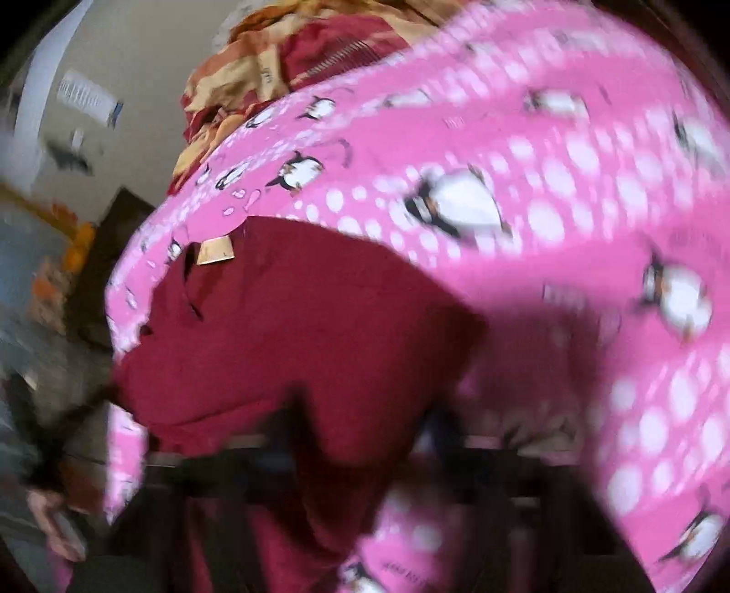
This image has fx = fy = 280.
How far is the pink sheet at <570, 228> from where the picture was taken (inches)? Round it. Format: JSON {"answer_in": 4}
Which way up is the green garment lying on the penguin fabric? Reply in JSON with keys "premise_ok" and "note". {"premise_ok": false, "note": "The garment on the penguin fabric is dark red, not green."}
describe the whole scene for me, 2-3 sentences A dark red garment with a collar and a light tag lies on a pink cloth printed with penguins and white spots. A bunched orange, yellow and red fabric sits at the far edge, with a dim, cluttered floor area off to the left. Dark, blurry gripper parts cover the bottom of the view.
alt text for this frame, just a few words Dark red garment on penguin-print bedding
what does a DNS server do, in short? Translates domain names into IP addresses
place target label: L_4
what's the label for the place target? The place target label is L_4.
